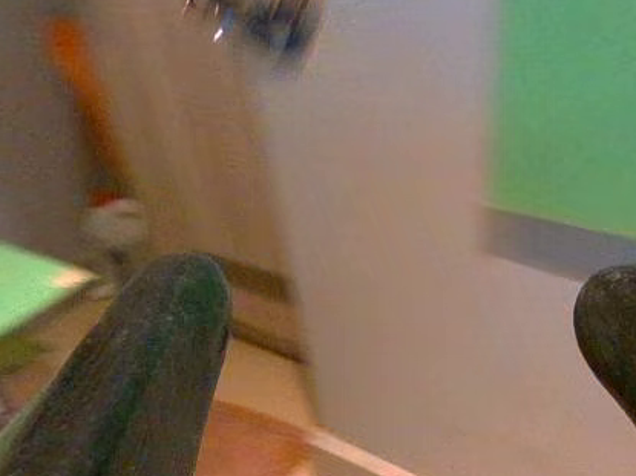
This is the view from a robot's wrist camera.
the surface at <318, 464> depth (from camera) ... 92 centimeters
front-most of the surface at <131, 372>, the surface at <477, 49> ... the surface at <131, 372>
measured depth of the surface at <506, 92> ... 48 centimeters
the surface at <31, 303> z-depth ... 55 centimeters
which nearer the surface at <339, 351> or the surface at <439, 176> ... the surface at <439, 176>
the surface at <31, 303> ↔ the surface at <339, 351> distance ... 39 centimeters
